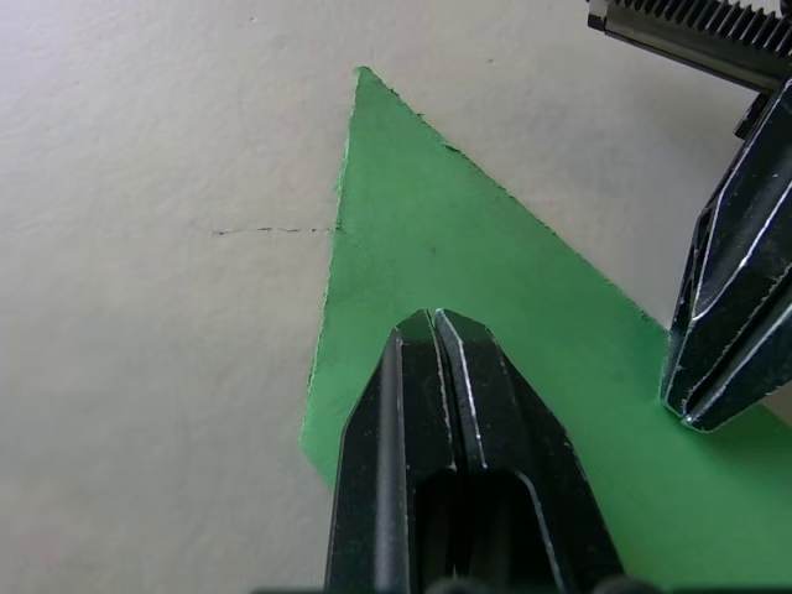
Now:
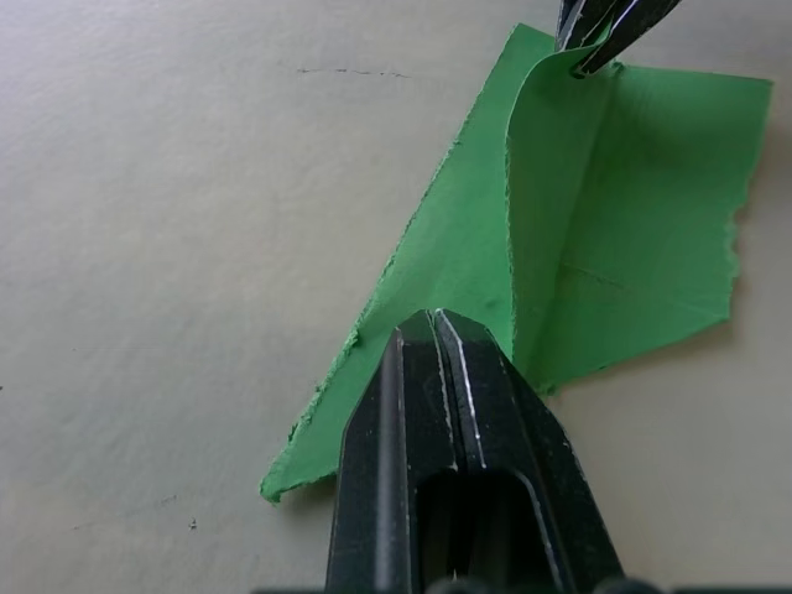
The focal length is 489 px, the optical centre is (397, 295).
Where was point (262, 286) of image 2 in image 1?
[178, 533]
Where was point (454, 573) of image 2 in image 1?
on the gripper
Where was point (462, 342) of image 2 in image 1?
on the gripper
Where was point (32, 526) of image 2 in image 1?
out of view
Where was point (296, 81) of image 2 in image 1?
[216, 236]
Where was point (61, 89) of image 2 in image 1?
out of view
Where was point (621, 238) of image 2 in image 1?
[609, 417]
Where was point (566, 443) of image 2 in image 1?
on the gripper
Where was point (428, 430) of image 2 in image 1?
on the gripper
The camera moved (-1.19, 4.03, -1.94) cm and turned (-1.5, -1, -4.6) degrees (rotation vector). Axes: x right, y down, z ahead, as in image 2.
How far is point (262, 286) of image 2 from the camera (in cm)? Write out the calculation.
In image 1: (178, 533)
Lens distortion: small
Corrected for the turn = (178, 533) rotated by (1.5, 1, 4.6) degrees = (173, 498)
Shift in y = 498 − 286 = 212 px
Pixels from centre = 498 − 295 = 203 px
Depth = (focal length × move down − pixels from centre × move ahead) / shift = (489 × 4.03 − 203 × (-1.94)) / 212 = (1970.67 − (-393.82)) / 212 = 2364.49 / 212 = 11.2 cm
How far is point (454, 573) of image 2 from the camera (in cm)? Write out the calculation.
In image 1: it moves with the camera, so can't triangulate
Estimated depth ≈ 6.0 cm
